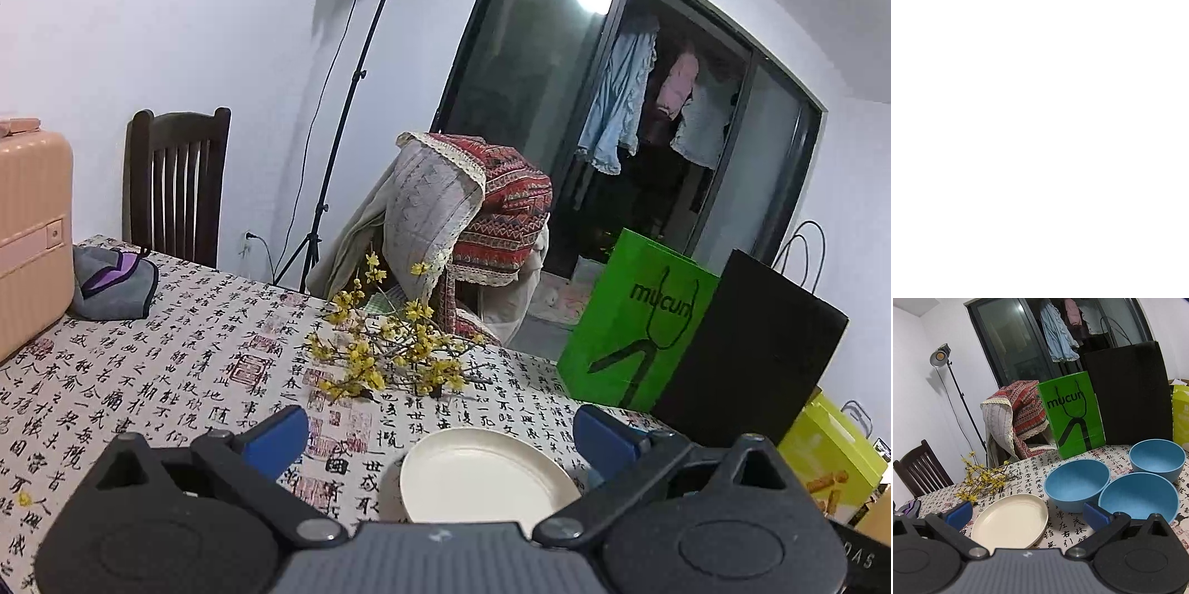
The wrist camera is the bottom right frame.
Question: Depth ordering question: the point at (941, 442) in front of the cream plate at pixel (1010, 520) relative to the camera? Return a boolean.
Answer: false

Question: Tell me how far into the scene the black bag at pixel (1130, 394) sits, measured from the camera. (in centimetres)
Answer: Seen from the camera, the black bag at pixel (1130, 394) lies at a depth of 48 cm.

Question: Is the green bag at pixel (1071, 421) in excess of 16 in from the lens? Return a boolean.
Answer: true

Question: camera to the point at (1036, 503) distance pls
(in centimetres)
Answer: The camera sees the point at (1036, 503) at a depth of 42 cm.

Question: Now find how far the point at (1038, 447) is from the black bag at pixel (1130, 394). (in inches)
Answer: The segment joining the black bag at pixel (1130, 394) and the point at (1038, 447) has a length of 31 in.

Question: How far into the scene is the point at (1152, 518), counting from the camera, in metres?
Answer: The distance from the camera to the point at (1152, 518) is 0.07 m.

